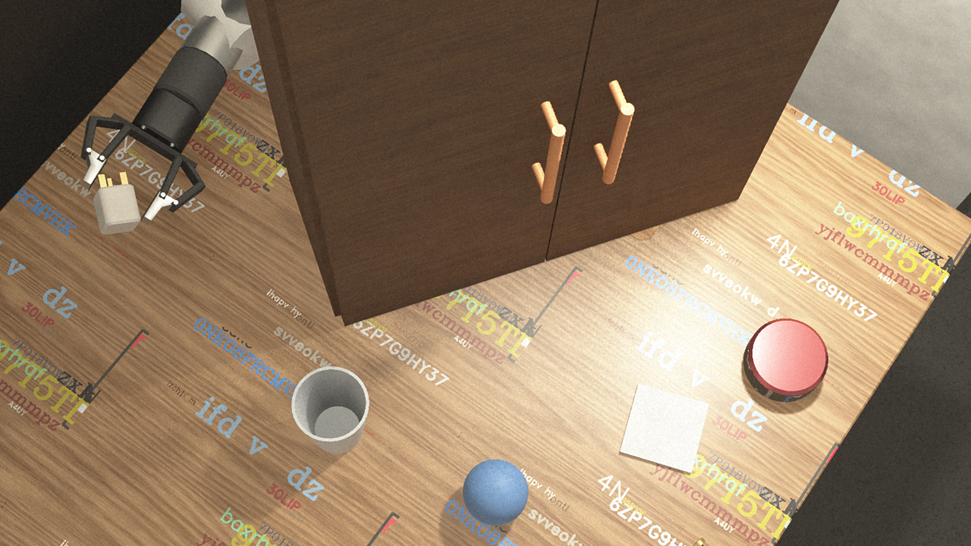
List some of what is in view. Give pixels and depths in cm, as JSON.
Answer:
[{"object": "can", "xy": [785, 359], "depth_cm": 151.6}, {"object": "ball", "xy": [495, 492], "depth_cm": 142.9}]

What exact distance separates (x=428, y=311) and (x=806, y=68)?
0.931 m

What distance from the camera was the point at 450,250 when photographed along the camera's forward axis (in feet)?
4.725

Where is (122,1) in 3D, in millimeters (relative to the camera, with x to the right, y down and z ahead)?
(-415, -311, 1650)

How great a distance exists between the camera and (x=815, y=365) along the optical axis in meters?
1.515

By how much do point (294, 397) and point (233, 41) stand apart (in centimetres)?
40.4

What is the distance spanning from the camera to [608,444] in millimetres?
1516

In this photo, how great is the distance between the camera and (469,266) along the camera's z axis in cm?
150.5

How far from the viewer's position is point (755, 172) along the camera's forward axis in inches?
64.01

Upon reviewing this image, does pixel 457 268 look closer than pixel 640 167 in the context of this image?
No

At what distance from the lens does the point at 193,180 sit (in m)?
1.522

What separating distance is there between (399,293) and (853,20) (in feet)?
2.943

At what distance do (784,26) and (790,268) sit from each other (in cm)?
43.6

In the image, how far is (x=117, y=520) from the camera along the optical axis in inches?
58.06

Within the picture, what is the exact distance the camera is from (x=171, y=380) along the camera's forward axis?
152.5 cm

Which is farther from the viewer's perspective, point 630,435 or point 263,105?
point 263,105

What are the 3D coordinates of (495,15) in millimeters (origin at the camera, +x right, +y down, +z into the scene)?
(7, -182, 1021)
